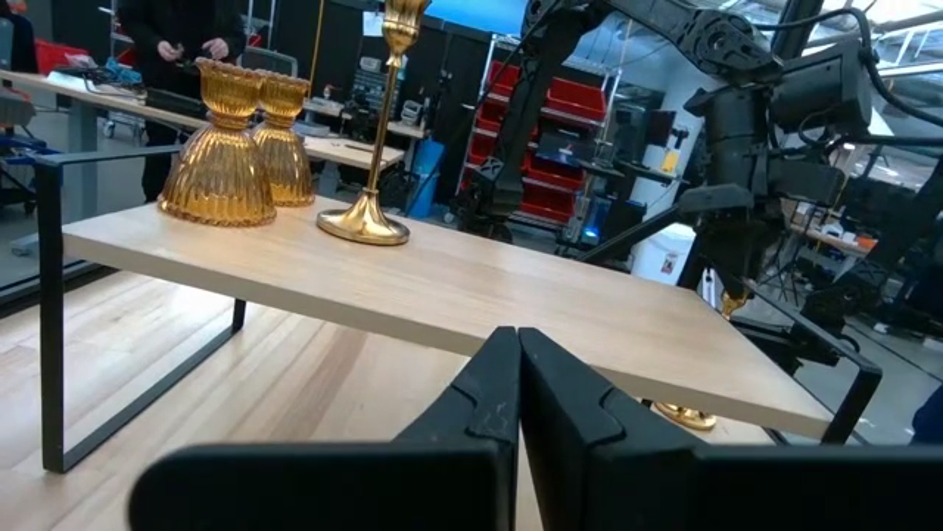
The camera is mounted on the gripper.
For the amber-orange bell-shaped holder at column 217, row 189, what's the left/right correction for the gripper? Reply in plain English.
The arm's lateral step to align the jaws with the amber-orange bell-shaped holder at column 217, row 189 is 6.5 inches to the left.
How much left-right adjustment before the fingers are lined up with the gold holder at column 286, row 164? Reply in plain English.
The left/right displacement of the gold holder at column 286, row 164 relative to the tool tip is 6.0 inches to the left.
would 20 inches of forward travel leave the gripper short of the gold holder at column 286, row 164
no
